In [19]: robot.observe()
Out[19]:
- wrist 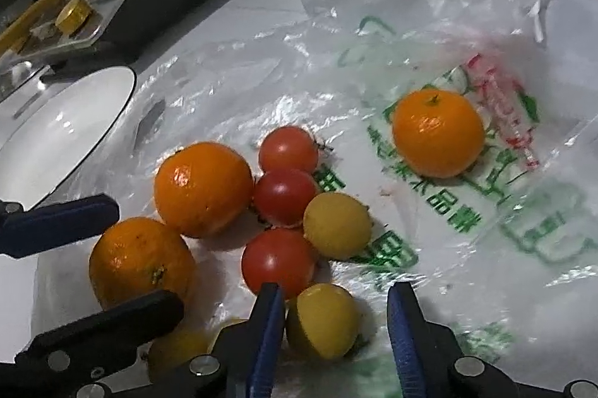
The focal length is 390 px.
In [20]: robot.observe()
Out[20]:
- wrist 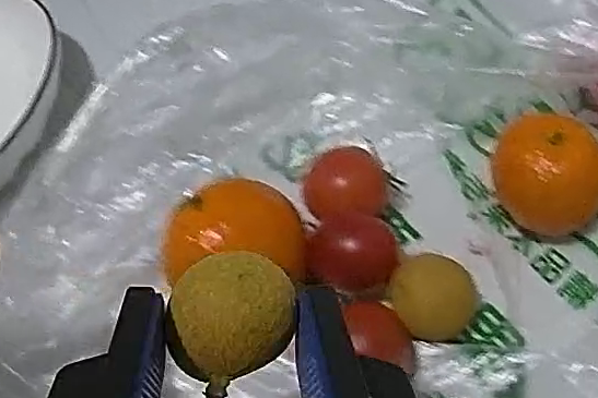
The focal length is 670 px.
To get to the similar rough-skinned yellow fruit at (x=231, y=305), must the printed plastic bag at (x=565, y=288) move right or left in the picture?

Left

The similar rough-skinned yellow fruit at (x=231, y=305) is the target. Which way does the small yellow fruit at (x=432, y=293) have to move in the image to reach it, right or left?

Left

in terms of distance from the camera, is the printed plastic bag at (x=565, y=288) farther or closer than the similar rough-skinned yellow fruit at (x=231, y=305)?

Farther

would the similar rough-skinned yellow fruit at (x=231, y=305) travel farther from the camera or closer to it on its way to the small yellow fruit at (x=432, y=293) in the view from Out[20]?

Farther

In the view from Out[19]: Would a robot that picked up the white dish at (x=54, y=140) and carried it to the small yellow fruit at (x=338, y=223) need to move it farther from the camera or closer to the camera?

Closer

